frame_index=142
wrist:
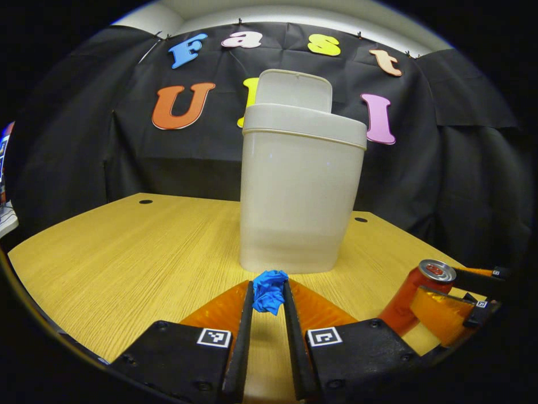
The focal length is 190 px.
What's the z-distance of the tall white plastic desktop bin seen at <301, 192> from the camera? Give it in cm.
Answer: It's roughly 24.6 cm from the lens.
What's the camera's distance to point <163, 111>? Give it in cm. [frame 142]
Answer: Depth: 63.7 cm.
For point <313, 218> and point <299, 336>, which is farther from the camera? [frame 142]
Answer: That's point <313, 218>.
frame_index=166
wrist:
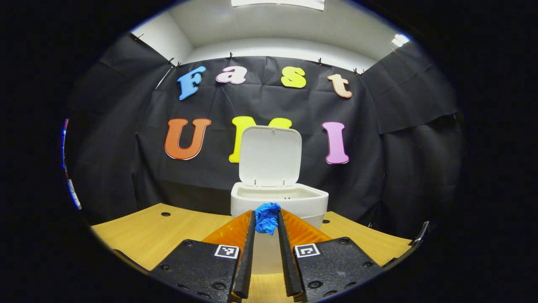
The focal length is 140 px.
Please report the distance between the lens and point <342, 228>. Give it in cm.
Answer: The camera is 45.5 cm from point <342, 228>.
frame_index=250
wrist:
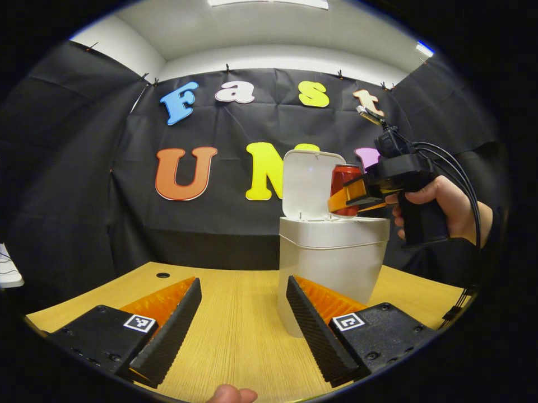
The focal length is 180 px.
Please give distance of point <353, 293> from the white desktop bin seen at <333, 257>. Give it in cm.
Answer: Straight line: 11.0 cm.
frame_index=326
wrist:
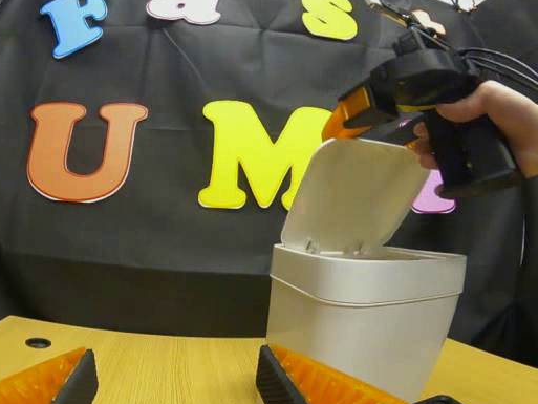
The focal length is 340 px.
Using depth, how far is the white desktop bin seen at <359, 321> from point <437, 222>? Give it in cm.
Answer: Somewhere around 75.8 cm.
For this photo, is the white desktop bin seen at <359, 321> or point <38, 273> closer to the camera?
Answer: The white desktop bin seen at <359, 321>, it seems.
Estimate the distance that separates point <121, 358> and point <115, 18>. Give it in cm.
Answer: Roughly 95.0 cm.
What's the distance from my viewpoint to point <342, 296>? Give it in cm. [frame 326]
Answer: I'd say 27.2 cm.
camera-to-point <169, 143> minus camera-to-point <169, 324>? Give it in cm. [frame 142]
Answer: About 60.7 cm further away.
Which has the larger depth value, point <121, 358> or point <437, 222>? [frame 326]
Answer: My answer is point <437, 222>.
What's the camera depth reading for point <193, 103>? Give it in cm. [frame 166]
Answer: Approximately 69.5 cm.
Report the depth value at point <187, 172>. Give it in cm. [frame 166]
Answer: 64.2 cm, roughly.
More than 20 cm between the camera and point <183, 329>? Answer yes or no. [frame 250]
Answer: No.
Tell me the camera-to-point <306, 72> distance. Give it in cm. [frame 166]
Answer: The camera is 81.3 cm from point <306, 72>.
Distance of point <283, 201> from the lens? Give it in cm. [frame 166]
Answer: 20.0 cm or so.
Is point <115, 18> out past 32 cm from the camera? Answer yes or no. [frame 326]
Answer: Yes.
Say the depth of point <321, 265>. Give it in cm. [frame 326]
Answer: Roughly 29.0 cm.
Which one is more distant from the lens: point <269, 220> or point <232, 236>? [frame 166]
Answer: The farther one is point <269, 220>.
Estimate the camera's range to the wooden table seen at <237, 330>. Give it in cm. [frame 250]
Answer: Close to 28.7 cm.
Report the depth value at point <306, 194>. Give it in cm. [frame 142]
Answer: Close to 24.7 cm.
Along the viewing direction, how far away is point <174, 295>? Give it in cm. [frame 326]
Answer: Point <174, 295> sits about 69.2 cm away.
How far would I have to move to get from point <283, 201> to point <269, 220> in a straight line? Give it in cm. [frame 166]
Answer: Roughly 6.6 cm.
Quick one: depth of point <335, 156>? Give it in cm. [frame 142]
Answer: I'd estimate 23.3 cm.
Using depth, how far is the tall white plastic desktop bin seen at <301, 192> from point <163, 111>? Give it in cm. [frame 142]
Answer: That's roughly 79.9 cm.
